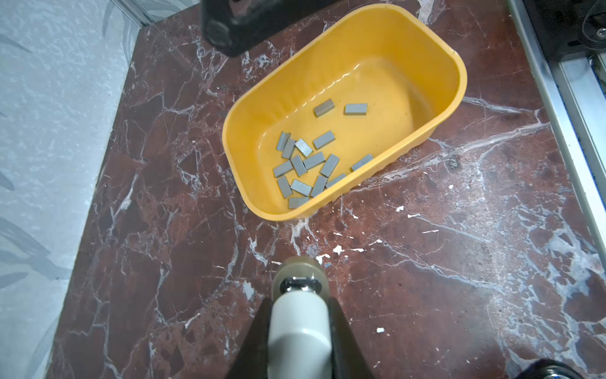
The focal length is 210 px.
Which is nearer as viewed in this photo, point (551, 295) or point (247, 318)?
point (551, 295)

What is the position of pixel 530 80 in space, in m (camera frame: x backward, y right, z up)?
(-0.229, 0.246, 0.109)

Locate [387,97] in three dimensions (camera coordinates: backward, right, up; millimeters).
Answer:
(-271, 108, 108)

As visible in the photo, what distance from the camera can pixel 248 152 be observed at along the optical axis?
29.0cm

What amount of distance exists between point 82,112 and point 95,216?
0.222 metres

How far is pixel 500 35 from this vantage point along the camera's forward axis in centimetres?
25.1

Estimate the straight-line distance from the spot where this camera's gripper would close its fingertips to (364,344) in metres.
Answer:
0.167

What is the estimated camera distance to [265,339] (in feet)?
0.229

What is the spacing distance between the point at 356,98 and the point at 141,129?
1.393 feet

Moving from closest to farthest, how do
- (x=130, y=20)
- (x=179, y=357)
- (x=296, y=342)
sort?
1. (x=296, y=342)
2. (x=179, y=357)
3. (x=130, y=20)

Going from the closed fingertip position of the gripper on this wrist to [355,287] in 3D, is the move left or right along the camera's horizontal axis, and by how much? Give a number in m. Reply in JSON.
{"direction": "right", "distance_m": 0.059}

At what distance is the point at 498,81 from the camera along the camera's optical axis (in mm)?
239

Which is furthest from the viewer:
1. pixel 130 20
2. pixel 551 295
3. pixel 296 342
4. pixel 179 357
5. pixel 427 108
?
pixel 130 20

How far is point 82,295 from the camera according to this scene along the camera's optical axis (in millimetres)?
362

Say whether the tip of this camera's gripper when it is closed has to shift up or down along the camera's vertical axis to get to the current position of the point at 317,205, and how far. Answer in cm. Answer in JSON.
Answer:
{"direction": "up", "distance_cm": 3.4}

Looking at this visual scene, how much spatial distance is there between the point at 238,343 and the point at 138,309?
0.179 m

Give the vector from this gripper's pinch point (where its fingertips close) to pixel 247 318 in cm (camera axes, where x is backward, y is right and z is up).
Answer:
(-16.6, -6.6, -9.8)

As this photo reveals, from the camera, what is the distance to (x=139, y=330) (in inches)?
12.07

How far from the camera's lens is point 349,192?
260mm

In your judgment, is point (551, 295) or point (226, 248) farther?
point (226, 248)

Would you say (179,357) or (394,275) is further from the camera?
(179,357)

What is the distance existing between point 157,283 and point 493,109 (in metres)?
0.486

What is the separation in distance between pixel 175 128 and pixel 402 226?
16.20 inches

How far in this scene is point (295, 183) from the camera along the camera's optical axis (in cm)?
27.8

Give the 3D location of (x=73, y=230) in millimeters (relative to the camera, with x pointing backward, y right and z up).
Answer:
(-419, -452, -78)

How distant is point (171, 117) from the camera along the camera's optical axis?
1.347ft

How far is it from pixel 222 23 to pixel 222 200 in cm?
26.3
